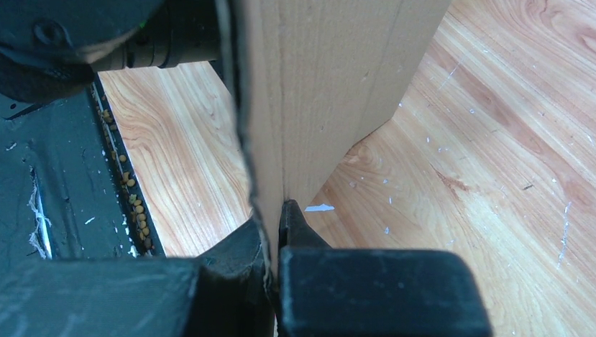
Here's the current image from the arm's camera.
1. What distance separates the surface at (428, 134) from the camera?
Approx. 22.9 centimeters
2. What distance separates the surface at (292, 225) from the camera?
Approx. 10.3 centimeters
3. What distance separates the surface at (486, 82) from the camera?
Approx. 23.5 centimeters
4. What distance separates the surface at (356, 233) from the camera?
Approx. 21.2 centimeters
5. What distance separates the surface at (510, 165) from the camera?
Approx. 21.2 centimeters
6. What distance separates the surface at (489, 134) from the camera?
Approx. 22.1 centimeters
